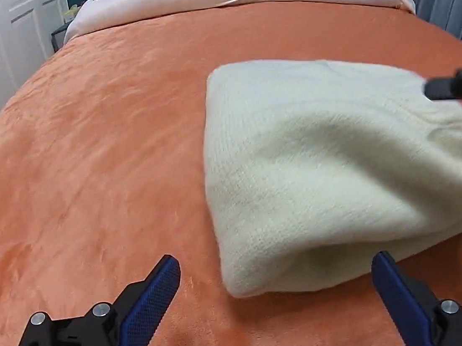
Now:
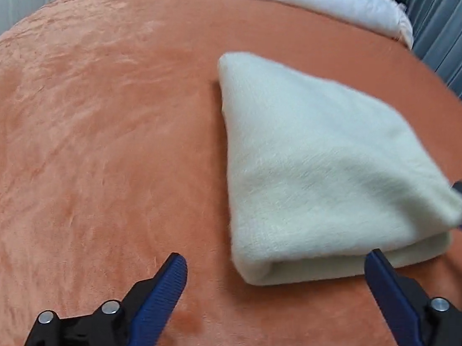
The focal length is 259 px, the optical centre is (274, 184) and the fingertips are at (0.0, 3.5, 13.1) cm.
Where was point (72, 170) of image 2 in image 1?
[97, 207]
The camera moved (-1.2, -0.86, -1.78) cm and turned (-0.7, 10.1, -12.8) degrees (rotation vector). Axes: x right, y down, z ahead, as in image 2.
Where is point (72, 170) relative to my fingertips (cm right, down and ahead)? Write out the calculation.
In image 1: (97, 207)
Lens distortion: too large to triangulate
Depth by eye ≈ 18.5 cm
Right of the camera ≈ -18.6 cm
Down from the camera ≈ -1.2 cm
From the fingertips = (right, down, depth) - fingertips = (-18.6, -1.2, 18.5) - (0.0, 3.5, 13.1) = (-18.6, -4.7, 5.4) cm
Is that point where the fingertips would close? no
